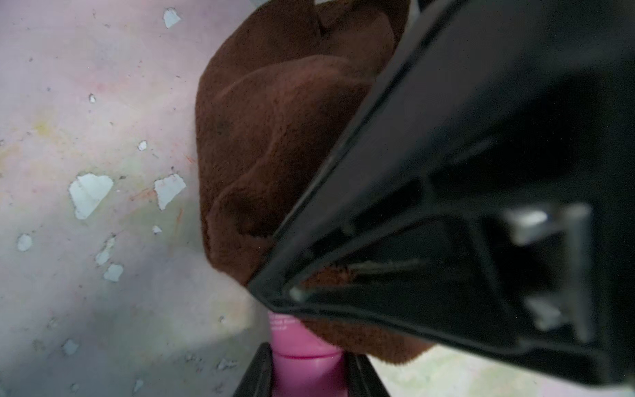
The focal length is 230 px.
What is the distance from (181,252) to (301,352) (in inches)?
2.58

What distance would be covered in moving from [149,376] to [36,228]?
0.257ft

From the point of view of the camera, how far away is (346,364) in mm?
82

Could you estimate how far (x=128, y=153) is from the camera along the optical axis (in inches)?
4.26

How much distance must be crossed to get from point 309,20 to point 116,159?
115 mm

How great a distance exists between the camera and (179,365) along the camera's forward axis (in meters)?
0.089

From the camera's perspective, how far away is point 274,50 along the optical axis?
12.0cm

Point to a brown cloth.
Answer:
[272, 129]

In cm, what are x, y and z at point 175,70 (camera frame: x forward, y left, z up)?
(12.2, 7.5, 6.2)

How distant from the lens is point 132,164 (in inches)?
4.22

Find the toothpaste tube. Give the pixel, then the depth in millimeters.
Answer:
(306, 372), 78 millimeters

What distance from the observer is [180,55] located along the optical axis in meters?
0.125

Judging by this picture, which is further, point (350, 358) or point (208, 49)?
point (208, 49)

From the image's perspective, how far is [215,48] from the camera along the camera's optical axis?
12.8 cm

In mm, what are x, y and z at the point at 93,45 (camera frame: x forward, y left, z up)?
(120, 116, 74)

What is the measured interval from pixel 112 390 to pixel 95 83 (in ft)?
0.434

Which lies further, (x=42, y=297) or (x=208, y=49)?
(x=208, y=49)

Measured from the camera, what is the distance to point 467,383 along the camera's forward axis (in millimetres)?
101

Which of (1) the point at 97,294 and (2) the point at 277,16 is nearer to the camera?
(1) the point at 97,294
